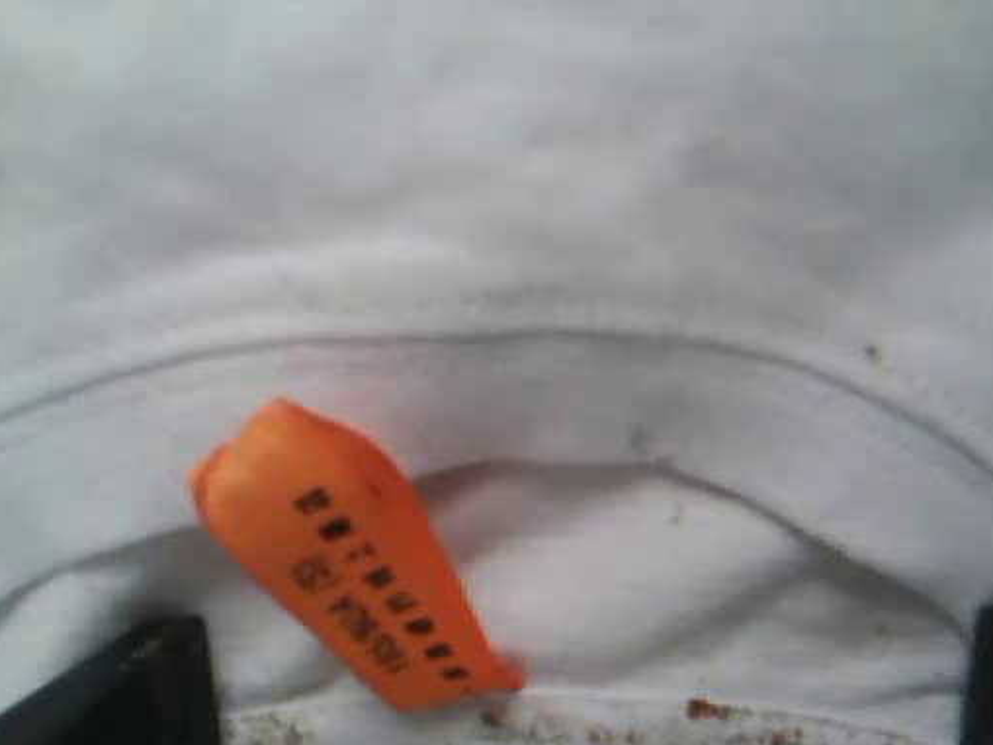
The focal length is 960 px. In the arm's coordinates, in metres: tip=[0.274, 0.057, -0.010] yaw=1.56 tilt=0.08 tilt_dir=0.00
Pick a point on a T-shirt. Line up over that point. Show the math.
T-shirt: pixel (769, 331)
Going straight down, the gripper lands at: (594, 682)
Gap right in the picture: about 0.018 m
Gap up in the picture: about 0.046 m
Picture right, in the arm's axes = (cos(yaw), sin(yaw)) = (cos(1.56), sin(1.56)) = (0.011, 1.000)
Picture up, in the arm's axes = (-sin(yaw), cos(yaw)) = (-1.000, 0.011)
Move = gap right * picture right + gap up * picture up = 0.018 * (0.011, 1.000) + 0.046 * (-1.000, 0.011) = (-0.046, 0.019) m
Goal = tip + move = (0.274, 0.057) + (-0.046, 0.019) = (0.228, 0.076) m
Length of the move = sqrt((-0.046)^2 + 0.019^2) = 0.050 m
Lined up to begin with (within 0.02 m)? 0.050 >= 0.02, so no
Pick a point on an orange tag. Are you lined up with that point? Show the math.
Orange tag: pixel (399, 630)
Going straight down, the gripper lands at: (594, 682)
Gap right in the picture: about -0.023 m
Gap up in the picture: about 0.013 m
Picture right, in the arm's axes = (cos(yaw), sin(yaw)) = (cos(1.56), sin(1.56)) = (0.011, 1.000)
Picture up, in the arm's axes = (-sin(yaw), cos(yaw)) = (-1.000, 0.011)
Move = gap right * picture right + gap up * picture up = -0.023 * (0.011, 1.000) + 0.013 * (-1.000, 0.011) = (-0.013, -0.023) m
Goal = tip + move = (0.274, 0.057) + (-0.013, -0.023) = (0.261, 0.034) m
Length of the move = sqrt((-0.013)^2 + (-0.023)^2) = 0.026 m
Lined up (within 0.02 m)? 0.026 >= 0.02, so no
